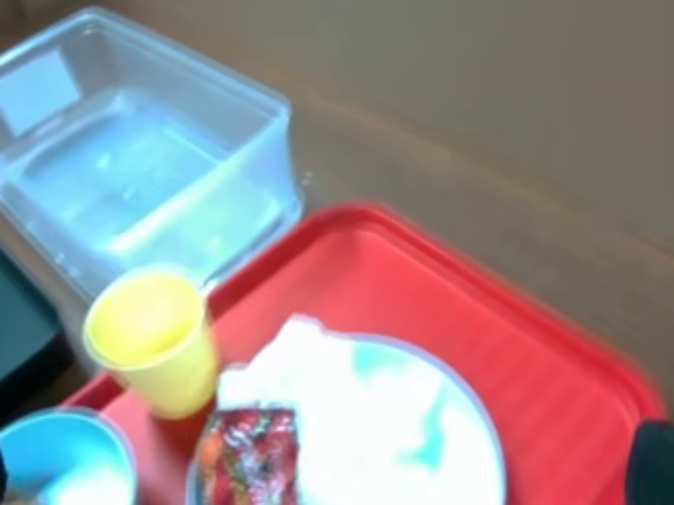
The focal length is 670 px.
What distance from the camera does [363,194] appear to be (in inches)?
23.06

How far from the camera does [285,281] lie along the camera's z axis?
530 millimetres

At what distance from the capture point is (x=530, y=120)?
1.721 ft

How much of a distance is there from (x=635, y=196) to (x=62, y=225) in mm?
417

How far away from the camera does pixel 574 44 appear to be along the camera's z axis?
0.45m

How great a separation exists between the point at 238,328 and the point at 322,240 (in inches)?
4.06

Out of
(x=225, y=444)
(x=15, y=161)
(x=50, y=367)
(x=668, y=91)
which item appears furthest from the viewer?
(x=15, y=161)

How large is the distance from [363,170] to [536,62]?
185 millimetres

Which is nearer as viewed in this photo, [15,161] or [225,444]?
[225,444]

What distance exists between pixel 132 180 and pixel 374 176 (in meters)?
0.23

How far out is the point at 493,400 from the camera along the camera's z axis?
17.48 inches

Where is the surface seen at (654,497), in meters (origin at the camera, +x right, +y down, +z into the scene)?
(0.042, 0.033, 0.093)

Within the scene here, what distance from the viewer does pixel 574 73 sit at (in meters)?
0.47

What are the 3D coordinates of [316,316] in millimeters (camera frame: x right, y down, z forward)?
(-16, 47, 505)

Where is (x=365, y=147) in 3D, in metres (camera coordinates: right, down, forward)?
(0.027, -0.099, 0.627)

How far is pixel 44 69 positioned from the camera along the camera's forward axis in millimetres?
650

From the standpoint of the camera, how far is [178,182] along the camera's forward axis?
62.3 centimetres

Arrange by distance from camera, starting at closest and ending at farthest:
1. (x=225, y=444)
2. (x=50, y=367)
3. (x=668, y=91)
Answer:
(x=225, y=444) → (x=668, y=91) → (x=50, y=367)

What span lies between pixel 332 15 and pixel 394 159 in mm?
148

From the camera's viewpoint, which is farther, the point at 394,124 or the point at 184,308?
the point at 394,124

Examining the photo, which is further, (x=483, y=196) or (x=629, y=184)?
(x=483, y=196)

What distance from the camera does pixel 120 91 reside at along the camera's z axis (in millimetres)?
712

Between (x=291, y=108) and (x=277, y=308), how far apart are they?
255 millimetres
